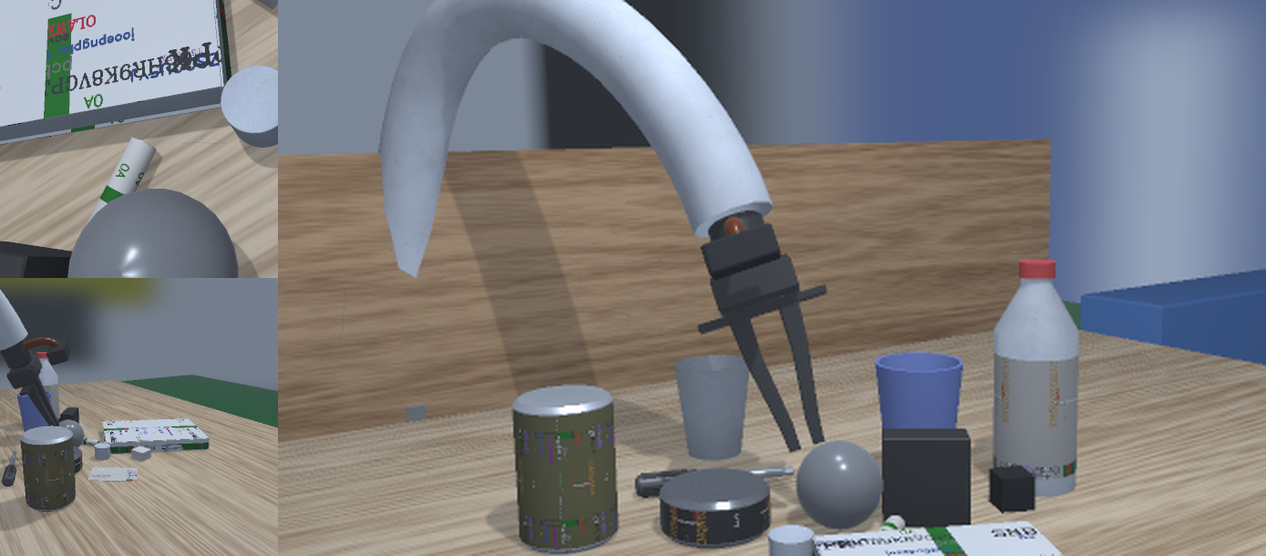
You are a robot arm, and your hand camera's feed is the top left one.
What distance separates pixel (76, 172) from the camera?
0.240 m.
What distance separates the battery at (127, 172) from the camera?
0.212 m.
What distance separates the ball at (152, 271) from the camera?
0.141 m.
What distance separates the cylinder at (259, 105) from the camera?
0.181 m.
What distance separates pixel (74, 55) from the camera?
0.228 m.
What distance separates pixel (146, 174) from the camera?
0.223 m.
